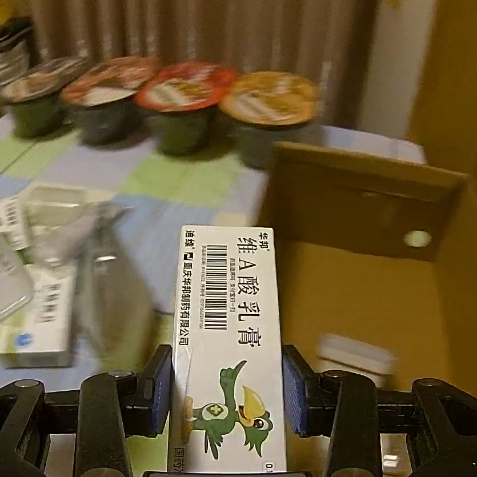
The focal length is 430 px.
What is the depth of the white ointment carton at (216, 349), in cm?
13.4
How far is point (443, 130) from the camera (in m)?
0.67
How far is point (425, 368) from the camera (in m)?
0.38
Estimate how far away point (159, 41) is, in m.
1.47
